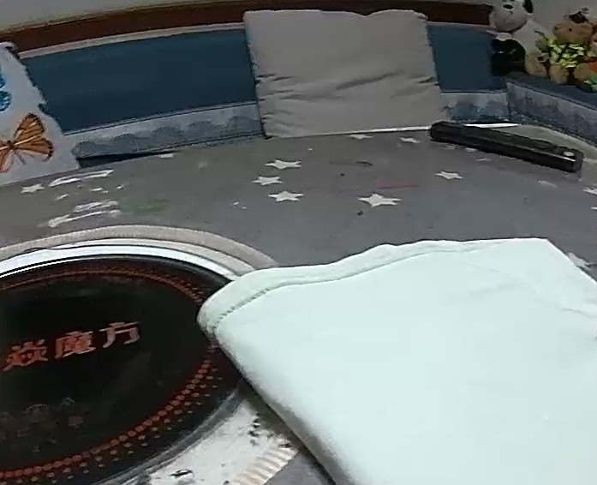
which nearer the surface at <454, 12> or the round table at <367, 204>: The round table at <367, 204>.
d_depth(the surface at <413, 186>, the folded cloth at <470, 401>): 30.5 cm.
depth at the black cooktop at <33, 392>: 27.7 cm.
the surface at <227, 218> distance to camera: 46.2 cm.
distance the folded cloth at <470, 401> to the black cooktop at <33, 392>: 19.7 cm.
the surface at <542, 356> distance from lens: 24.3 cm.
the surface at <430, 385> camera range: 23.1 cm.
